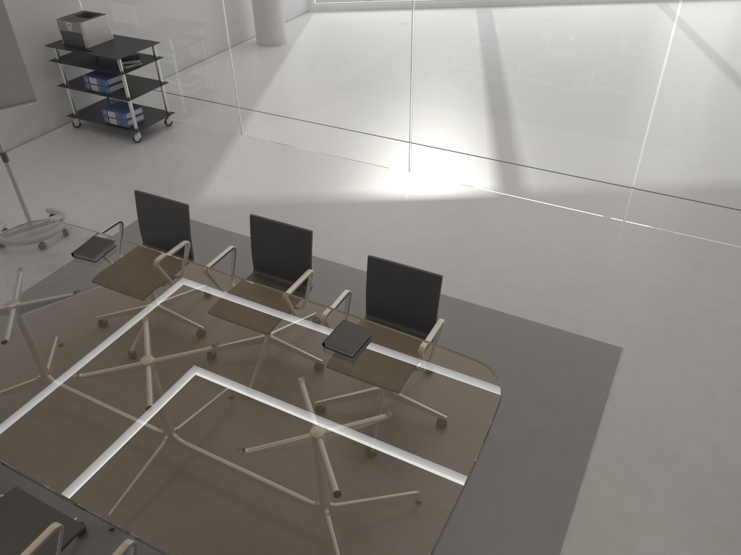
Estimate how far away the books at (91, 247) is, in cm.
359.4
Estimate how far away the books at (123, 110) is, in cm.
647.1
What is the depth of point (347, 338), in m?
2.950
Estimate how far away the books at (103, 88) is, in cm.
638.8
